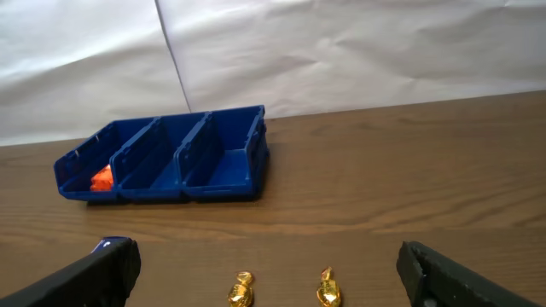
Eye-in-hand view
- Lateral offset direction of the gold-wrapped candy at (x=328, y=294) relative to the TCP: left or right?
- Right.
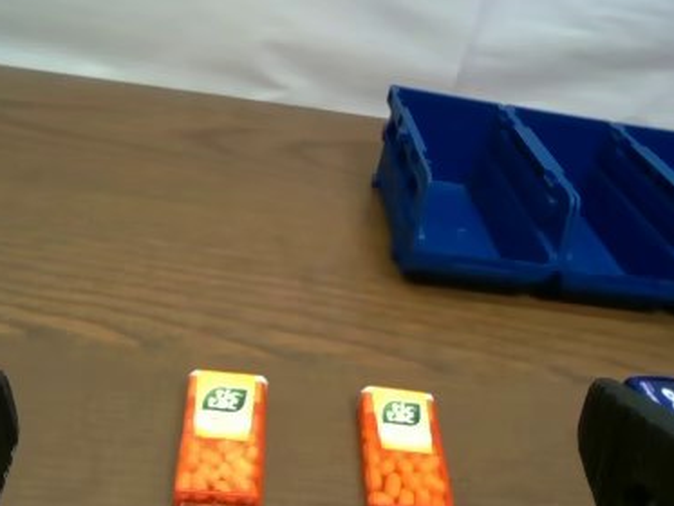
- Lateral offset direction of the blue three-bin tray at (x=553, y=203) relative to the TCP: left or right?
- Right.
